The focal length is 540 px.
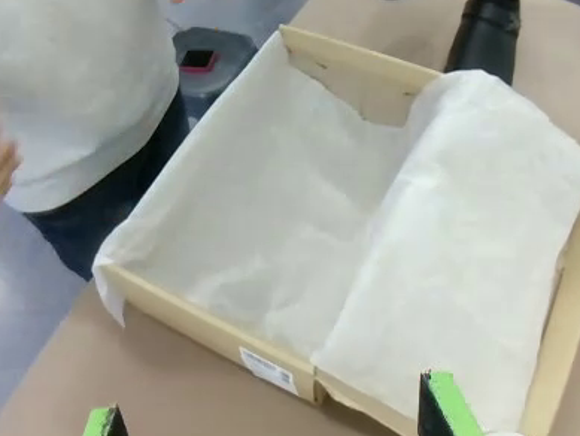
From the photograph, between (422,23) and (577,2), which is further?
(577,2)

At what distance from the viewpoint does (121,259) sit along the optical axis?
0.465 meters

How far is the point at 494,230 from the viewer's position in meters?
0.487

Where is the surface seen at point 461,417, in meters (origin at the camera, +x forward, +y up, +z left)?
(0.112, -0.044, -0.039)

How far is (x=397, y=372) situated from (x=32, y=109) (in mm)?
487

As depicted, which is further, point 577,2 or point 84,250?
point 577,2

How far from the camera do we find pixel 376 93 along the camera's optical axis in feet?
1.977

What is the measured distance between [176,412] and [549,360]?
365 mm

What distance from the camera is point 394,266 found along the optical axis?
16.94 inches

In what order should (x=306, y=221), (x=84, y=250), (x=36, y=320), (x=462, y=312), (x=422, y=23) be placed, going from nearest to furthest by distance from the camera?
(x=462, y=312)
(x=306, y=221)
(x=422, y=23)
(x=84, y=250)
(x=36, y=320)

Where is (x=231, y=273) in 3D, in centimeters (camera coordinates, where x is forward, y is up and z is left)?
(56.4, -5.9, 6.1)

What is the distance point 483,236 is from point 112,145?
492 mm

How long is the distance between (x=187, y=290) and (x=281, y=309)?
0.102 meters

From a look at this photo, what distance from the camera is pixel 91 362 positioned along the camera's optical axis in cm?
52.3

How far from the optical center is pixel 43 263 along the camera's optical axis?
167.0 centimetres

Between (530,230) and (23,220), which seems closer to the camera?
(530,230)

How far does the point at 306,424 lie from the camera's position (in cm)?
48.0

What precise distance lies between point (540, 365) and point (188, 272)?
0.375 m

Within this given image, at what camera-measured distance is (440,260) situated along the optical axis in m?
0.452

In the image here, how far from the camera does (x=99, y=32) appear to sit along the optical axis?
590mm

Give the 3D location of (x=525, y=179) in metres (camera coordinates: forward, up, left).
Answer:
(0.504, 0.038, -0.235)

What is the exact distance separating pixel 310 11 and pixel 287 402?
1.857ft

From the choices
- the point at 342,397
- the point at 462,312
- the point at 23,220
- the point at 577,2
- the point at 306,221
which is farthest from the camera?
the point at 577,2
